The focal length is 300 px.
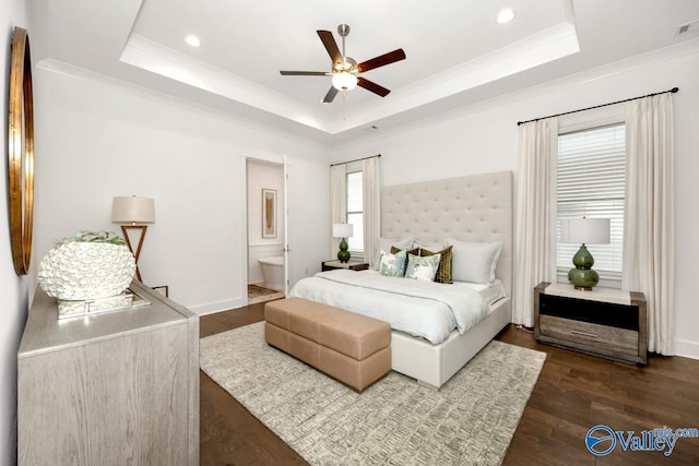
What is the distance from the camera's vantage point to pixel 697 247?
2.69 meters

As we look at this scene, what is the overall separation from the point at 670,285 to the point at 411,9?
11.3ft

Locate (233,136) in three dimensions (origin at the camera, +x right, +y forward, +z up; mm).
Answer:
(-1711, 4344, 1414)

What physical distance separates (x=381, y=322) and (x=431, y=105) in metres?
2.99

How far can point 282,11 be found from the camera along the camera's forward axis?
259 centimetres

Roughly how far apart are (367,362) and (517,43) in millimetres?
3443

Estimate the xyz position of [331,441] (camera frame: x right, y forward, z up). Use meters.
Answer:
(-0.10, 1.71, -1.21)

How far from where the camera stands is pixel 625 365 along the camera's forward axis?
2.59 meters

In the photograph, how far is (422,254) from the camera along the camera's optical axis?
146 inches

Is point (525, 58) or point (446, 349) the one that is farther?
point (525, 58)

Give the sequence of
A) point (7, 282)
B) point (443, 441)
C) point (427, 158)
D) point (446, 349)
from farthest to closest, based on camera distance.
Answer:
point (427, 158) → point (446, 349) → point (443, 441) → point (7, 282)

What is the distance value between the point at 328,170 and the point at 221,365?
408 centimetres

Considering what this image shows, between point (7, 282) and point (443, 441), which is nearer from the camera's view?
point (7, 282)

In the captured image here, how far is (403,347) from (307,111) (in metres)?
3.80

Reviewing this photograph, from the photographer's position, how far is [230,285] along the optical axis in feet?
14.3

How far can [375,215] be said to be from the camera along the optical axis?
5.03 meters

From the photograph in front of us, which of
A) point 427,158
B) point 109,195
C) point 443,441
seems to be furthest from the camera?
point 427,158

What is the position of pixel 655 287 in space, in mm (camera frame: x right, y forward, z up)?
(2882, 2777, -514)

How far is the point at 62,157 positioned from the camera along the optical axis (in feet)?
9.89

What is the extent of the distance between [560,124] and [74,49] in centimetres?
497

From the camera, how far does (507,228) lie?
11.9 feet

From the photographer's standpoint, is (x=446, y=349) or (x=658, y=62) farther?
(x=658, y=62)

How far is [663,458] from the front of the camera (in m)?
1.60
